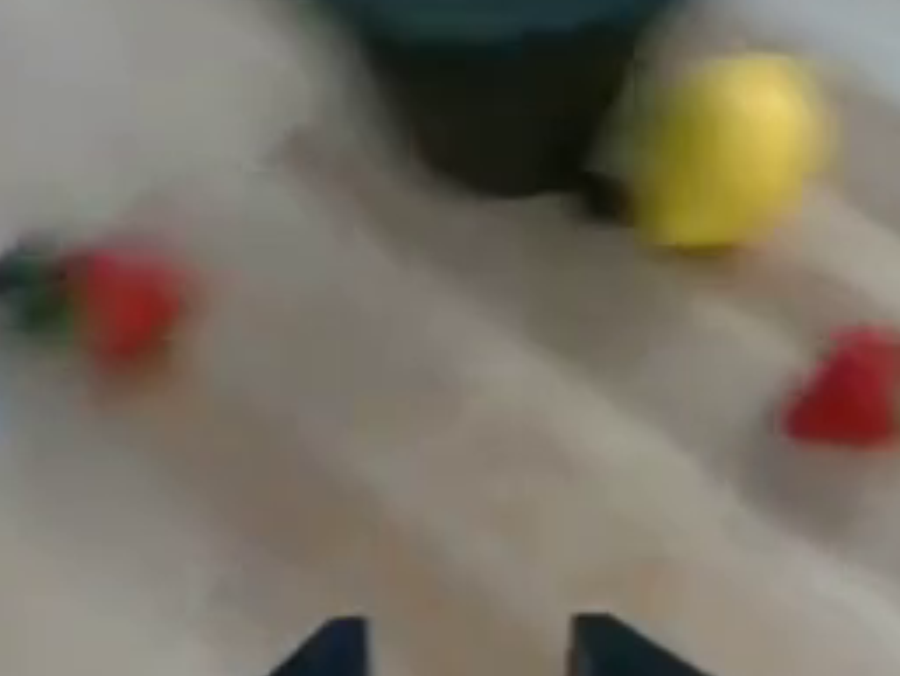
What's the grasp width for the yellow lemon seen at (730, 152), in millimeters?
51 millimeters

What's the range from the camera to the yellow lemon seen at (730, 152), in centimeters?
28.9 centimeters

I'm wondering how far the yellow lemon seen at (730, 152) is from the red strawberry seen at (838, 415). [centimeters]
7.2 centimeters

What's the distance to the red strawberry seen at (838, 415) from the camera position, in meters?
0.289 meters

